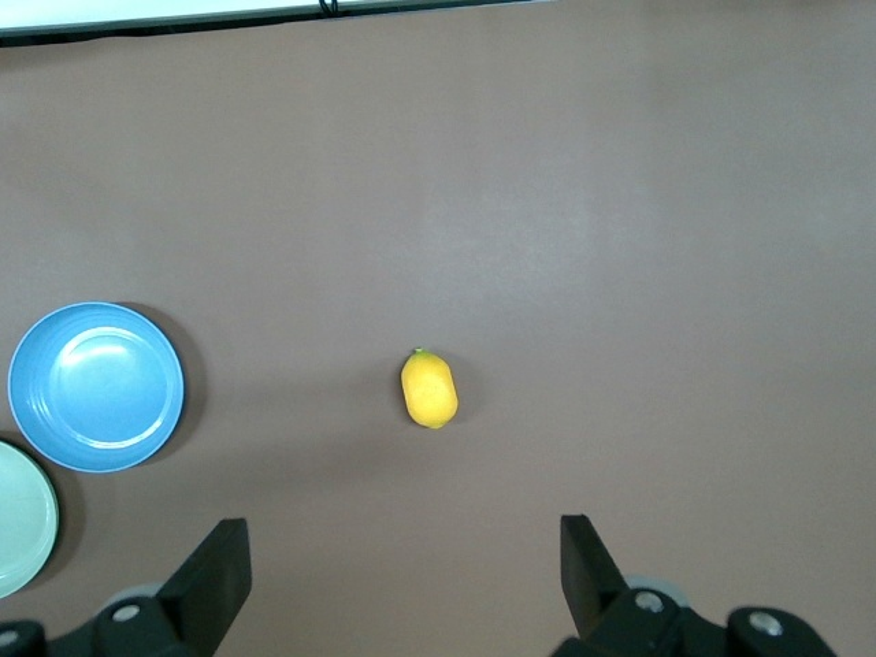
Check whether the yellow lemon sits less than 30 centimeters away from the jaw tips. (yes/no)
no

